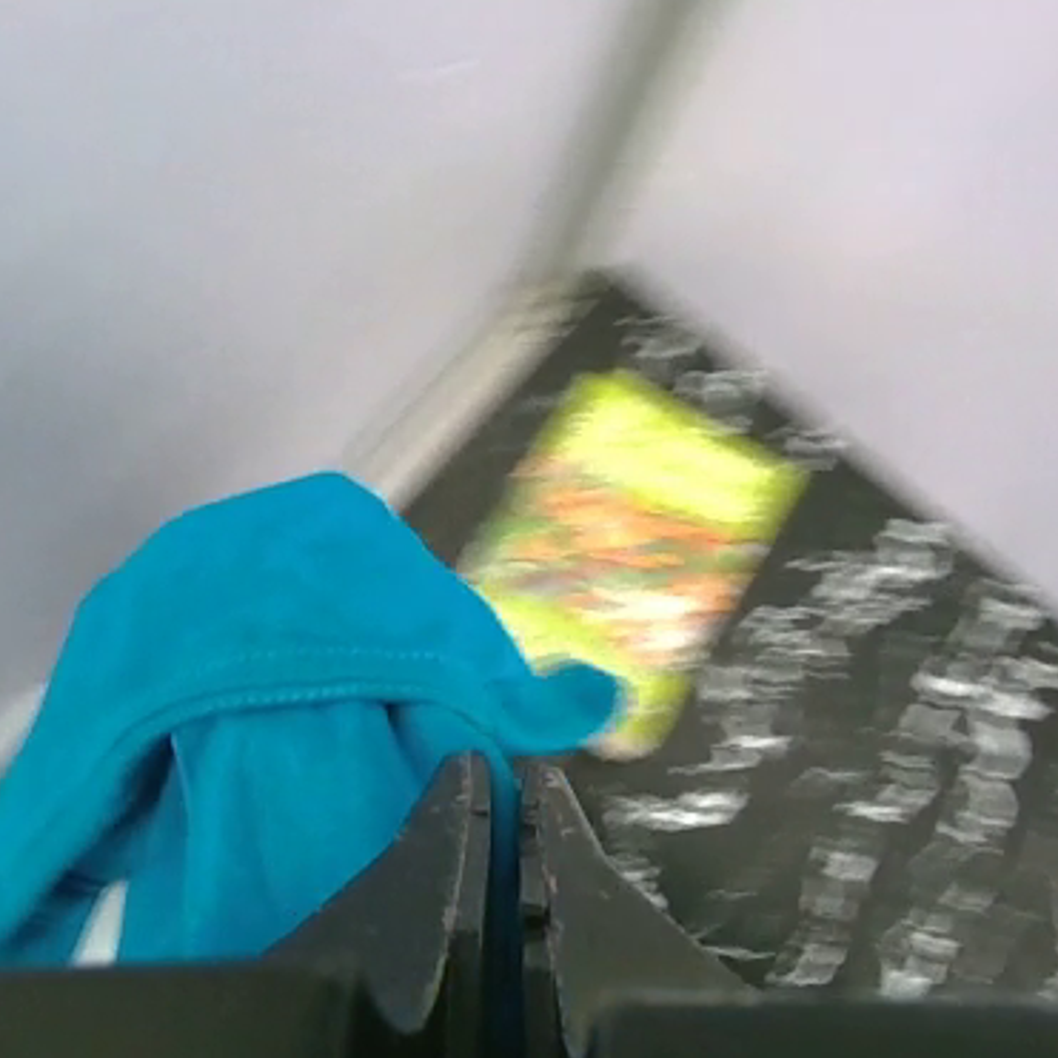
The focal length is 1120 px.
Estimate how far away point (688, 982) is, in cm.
7.8
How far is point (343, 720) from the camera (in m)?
0.162
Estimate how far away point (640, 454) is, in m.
0.664
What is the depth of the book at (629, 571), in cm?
66.4
